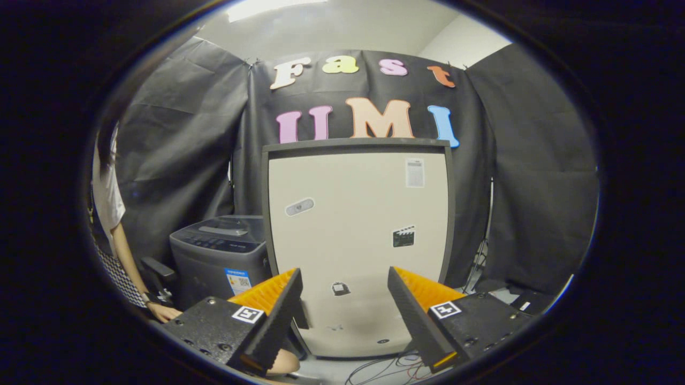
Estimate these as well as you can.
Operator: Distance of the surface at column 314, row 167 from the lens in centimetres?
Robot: About 30.5 centimetres.
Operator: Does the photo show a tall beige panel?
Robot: Yes.
